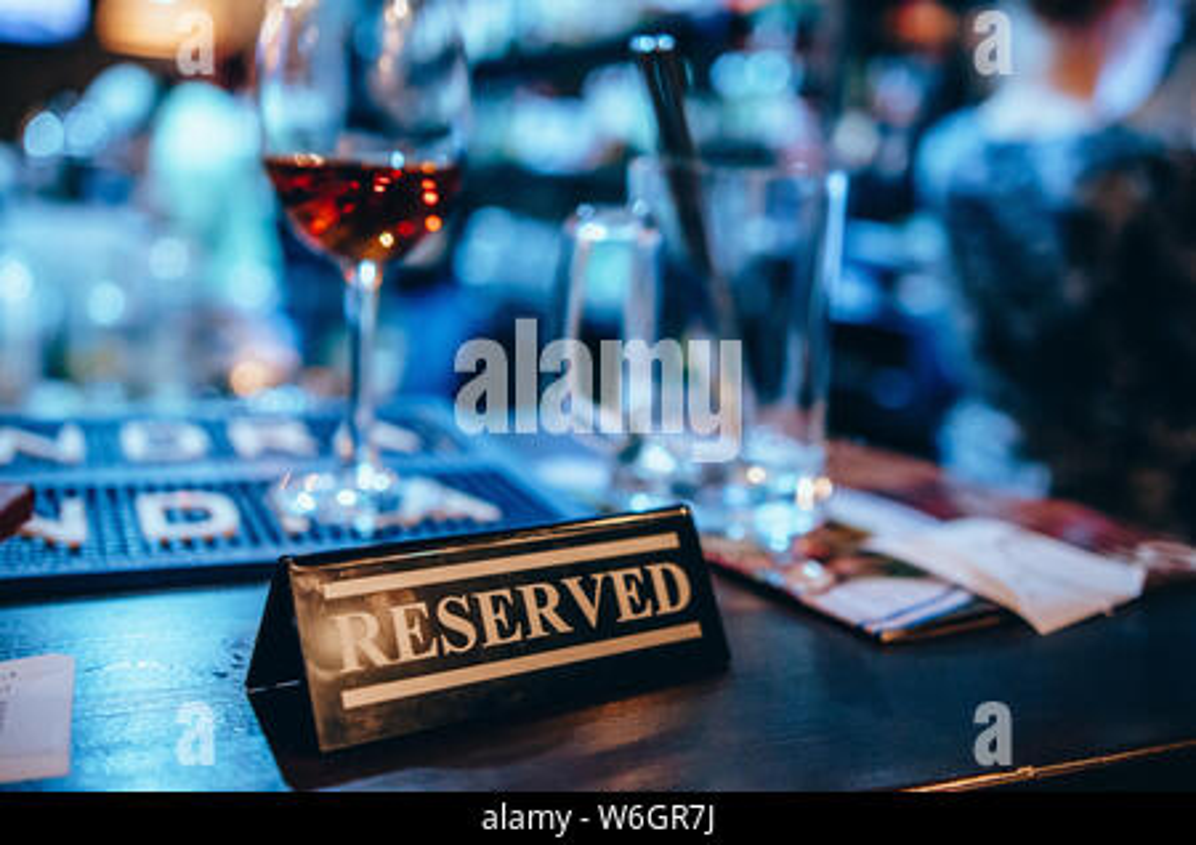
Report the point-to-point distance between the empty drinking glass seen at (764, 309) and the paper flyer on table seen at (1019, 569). 0.135 metres
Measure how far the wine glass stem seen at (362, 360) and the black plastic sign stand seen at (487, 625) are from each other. 0.149 metres
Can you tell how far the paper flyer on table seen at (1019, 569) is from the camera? 0.572 metres
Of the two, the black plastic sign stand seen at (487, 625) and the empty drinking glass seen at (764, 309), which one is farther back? the empty drinking glass
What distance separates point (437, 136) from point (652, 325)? 0.110 metres
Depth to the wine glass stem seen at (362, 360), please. 0.574 metres
